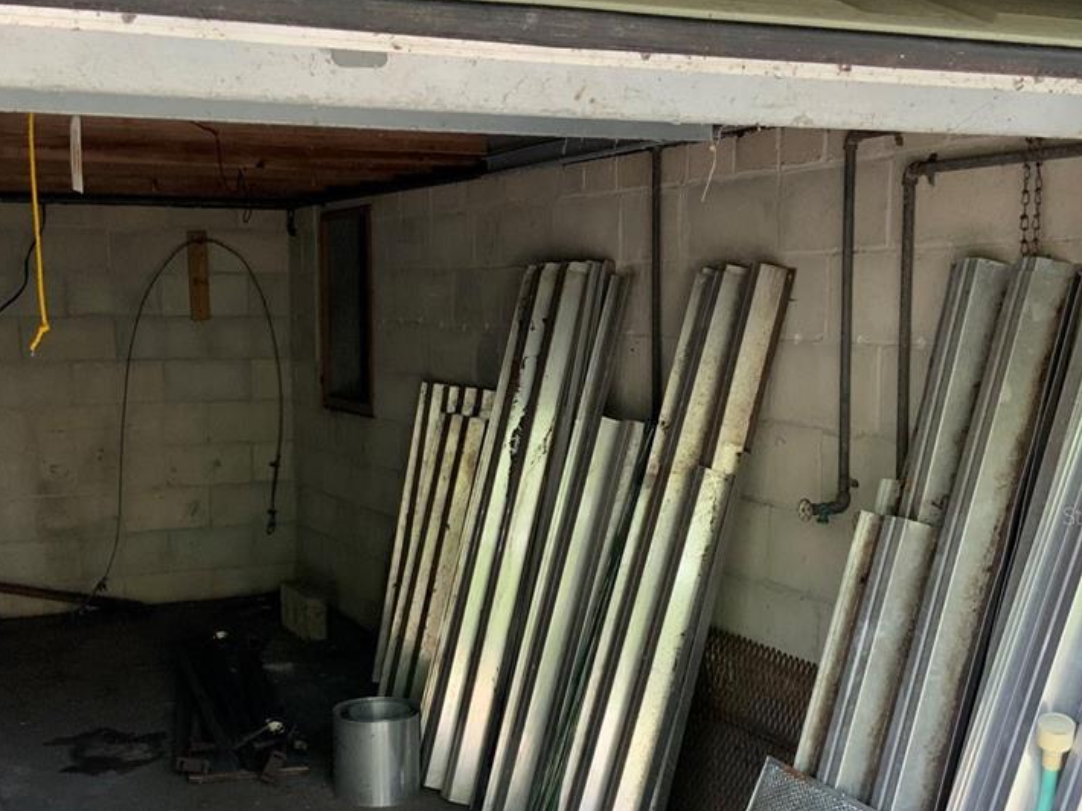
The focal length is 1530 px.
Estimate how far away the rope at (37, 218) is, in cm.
209.8
